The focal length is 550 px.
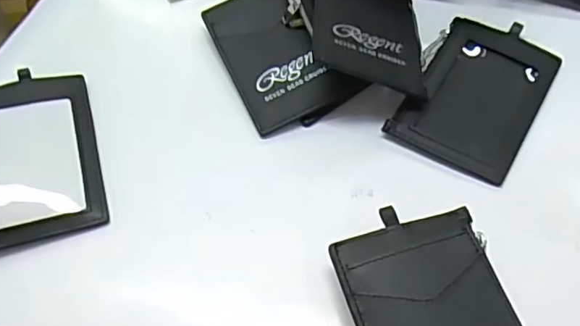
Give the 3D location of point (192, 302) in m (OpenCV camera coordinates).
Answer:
(-0.049, 0.071, 0.279)

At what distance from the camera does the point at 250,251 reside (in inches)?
11.50

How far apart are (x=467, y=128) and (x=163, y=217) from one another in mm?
181

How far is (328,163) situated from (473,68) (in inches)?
4.40

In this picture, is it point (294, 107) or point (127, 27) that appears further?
point (127, 27)

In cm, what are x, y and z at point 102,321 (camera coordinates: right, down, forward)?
(-9.4, 7.9, 27.5)

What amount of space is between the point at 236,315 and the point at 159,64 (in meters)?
0.184

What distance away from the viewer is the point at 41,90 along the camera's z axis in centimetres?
34.6

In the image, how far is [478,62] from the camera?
13.52 inches

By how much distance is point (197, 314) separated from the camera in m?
0.275

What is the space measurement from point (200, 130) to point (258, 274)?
10.3 centimetres

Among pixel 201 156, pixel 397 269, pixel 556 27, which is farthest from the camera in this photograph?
pixel 556 27

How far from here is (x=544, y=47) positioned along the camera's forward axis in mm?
355

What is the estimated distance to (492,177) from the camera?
30.4 cm

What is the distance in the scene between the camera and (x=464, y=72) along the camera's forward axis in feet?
1.111

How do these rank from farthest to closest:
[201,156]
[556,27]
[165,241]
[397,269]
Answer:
[556,27], [201,156], [165,241], [397,269]

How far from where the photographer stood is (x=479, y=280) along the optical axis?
0.250m

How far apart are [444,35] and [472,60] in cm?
2.9

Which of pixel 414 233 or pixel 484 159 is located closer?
pixel 414 233

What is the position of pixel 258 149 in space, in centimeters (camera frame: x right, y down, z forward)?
(-1.9, -0.8, 32.9)

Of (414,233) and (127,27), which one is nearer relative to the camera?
(414,233)

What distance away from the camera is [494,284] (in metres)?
0.251

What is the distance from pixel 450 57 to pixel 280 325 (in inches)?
7.74
